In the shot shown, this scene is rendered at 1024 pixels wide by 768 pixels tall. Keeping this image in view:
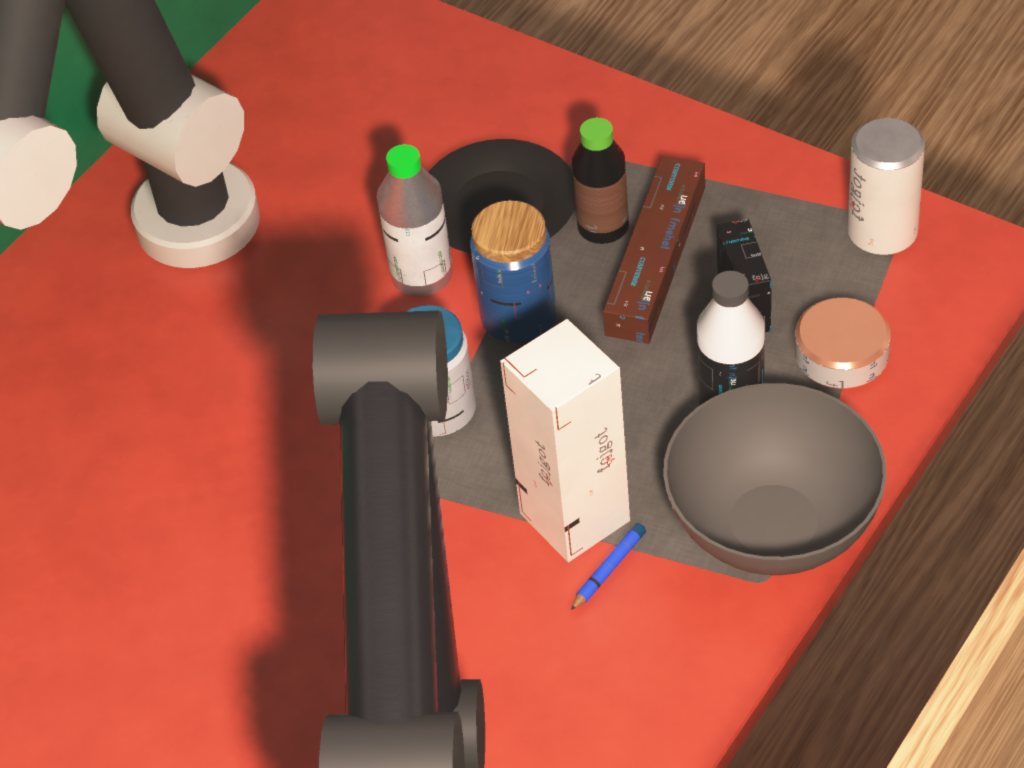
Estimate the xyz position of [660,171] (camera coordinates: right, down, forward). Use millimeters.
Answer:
(142, -204, 2237)

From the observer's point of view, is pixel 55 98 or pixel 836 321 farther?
pixel 55 98

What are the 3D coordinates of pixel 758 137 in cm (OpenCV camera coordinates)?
(24.4, -24.4, 230.7)

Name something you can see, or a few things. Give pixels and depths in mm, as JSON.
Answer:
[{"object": "marker", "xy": [609, 565], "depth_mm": 1981}, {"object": "box", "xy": [654, 250], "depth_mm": 2173}]

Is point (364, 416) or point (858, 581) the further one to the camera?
point (858, 581)

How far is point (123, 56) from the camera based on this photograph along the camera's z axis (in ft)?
6.717

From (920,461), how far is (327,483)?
1.716 feet

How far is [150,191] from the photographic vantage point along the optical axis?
2.276 meters

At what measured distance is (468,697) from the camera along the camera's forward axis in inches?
66.81

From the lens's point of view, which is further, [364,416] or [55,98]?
[55,98]

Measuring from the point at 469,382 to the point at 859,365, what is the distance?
0.346m

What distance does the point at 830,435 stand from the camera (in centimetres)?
201.2

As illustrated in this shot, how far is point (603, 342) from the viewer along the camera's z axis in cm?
215.3

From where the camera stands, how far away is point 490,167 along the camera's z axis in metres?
2.300

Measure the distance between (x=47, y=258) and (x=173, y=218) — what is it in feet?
0.459

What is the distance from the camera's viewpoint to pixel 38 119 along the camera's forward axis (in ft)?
6.307

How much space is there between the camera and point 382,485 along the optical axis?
4.815 ft

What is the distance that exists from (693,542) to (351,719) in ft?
2.132
